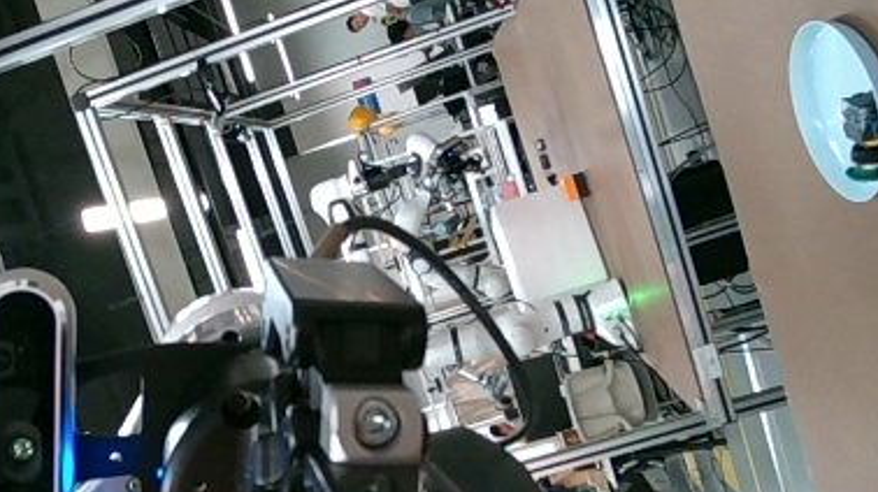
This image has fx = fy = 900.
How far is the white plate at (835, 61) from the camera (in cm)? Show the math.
Physical size ≈ 17.3 cm
Opposite edges: (824, 23), (868, 198)
Size in pixels = √((868 - 824)² + (198 - 23)²) = 180 px
Distance = focal length × physical size / size in pixels = 900 × 17.3 / 180 = 86.5 cm
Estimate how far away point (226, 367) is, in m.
0.31
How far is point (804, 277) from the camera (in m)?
1.16
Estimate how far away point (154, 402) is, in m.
0.31
